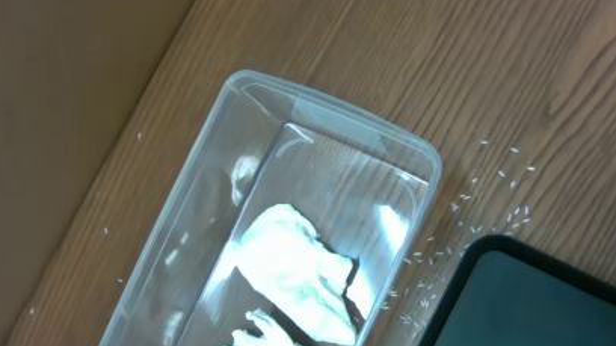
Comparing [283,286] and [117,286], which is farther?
[117,286]

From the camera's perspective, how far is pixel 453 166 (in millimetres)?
415

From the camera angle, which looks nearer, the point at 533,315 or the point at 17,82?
the point at 533,315

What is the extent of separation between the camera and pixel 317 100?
14.42 inches

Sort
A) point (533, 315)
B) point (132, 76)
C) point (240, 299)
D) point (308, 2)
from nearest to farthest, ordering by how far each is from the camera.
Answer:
point (533, 315) → point (240, 299) → point (308, 2) → point (132, 76)

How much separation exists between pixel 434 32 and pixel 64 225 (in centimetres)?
43.6

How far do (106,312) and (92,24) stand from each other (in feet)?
0.934

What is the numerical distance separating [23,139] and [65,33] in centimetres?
10.4

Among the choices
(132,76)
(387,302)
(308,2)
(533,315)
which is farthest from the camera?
(132,76)

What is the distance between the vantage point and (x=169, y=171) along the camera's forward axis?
1.694ft

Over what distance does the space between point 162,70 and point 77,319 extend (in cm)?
28.3

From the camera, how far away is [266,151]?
46.7 centimetres

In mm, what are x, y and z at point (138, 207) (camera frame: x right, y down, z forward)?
(-179, 37, 521)

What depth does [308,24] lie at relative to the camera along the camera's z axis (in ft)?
1.616

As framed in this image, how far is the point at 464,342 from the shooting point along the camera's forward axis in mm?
380

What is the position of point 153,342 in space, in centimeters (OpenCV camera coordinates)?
(-13.9, 15.2, 43.3)

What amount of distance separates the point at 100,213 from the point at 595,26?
1.666ft

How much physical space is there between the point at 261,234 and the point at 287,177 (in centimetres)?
6.2

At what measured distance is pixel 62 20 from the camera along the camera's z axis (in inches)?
17.27

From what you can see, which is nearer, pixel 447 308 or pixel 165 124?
pixel 447 308

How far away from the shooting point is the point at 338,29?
18.86 inches

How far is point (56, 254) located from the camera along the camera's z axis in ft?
1.792

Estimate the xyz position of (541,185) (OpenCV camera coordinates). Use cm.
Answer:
(18.8, 1.0, 38.8)
